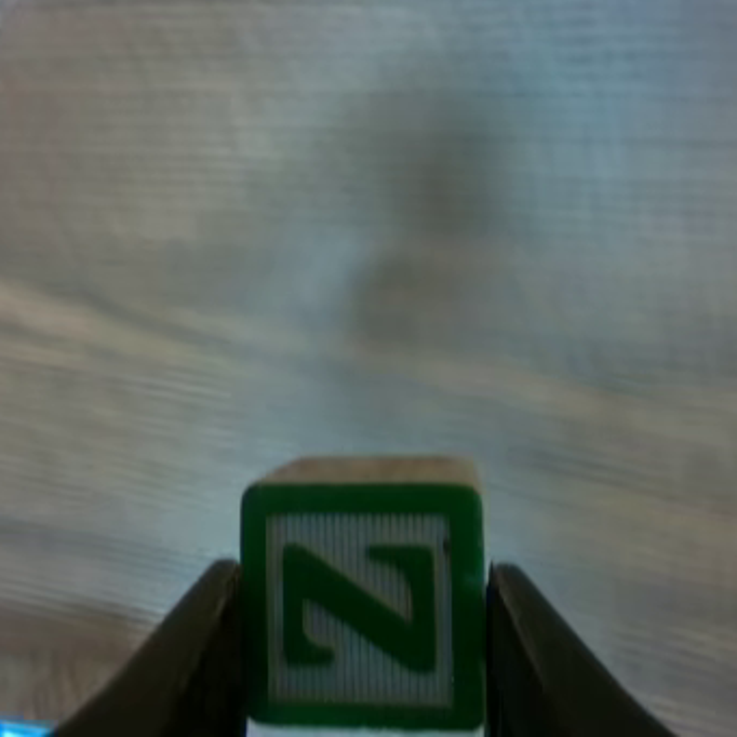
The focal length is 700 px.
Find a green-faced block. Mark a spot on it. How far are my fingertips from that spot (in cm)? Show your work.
Where the fingertips would meet: pixel (361, 601), depth: about 9.5 cm
Green-faced block: pixel (362, 541), depth: about 8.4 cm
Forward = object depth - fingertip depth = 8.4 - 9.5 = -1.1 cm
Right of the fingertips: about 0.0 cm
Down from the fingertips: about -1.1 cm
Straight-line distance = sqrt(forward^2 + right^2 + down^2) = sqrt((-1.1)^2 + 0.0^2 + (-1.1)^2) = 1.6 cm
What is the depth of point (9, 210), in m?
0.189
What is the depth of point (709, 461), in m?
0.182
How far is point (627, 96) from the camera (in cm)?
16.5
